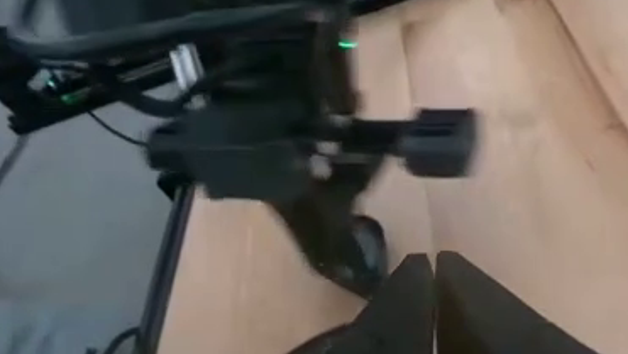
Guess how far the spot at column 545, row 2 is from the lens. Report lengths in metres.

~0.465m.

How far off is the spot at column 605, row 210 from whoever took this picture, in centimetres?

~30.4cm.

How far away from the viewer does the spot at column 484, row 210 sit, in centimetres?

~34.1cm.

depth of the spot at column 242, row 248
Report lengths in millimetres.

~411mm.

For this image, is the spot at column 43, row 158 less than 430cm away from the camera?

Yes.

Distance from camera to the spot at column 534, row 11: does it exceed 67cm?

No.

